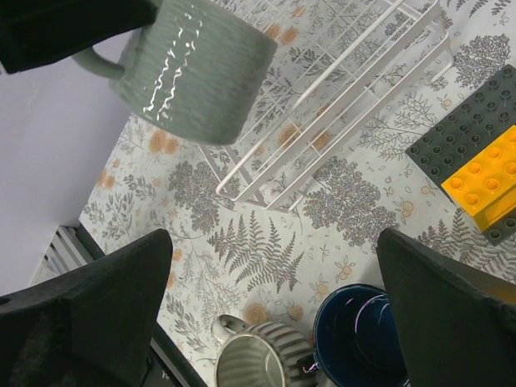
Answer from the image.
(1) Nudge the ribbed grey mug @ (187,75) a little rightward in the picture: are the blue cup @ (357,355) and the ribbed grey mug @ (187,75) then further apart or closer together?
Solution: Closer together.
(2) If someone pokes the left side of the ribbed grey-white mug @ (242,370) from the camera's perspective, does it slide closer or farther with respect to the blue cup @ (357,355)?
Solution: Closer.
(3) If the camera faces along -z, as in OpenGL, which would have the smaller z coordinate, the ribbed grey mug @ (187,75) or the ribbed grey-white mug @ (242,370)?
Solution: The ribbed grey-white mug.
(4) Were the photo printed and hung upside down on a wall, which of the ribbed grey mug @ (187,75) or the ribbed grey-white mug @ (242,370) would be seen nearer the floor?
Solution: The ribbed grey mug.
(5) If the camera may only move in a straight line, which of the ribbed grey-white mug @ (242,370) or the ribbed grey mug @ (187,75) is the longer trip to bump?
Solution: The ribbed grey-white mug.
